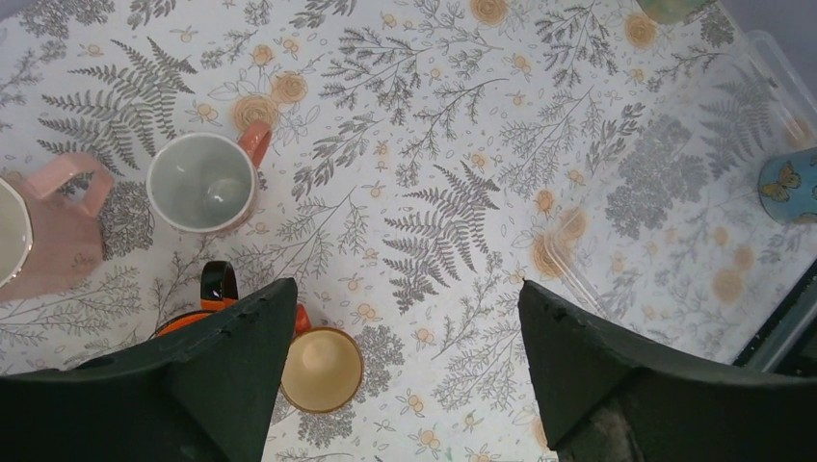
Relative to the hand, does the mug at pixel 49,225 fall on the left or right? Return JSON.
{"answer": "left"}
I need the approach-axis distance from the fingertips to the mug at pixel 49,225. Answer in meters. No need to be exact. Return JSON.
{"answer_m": 0.08}
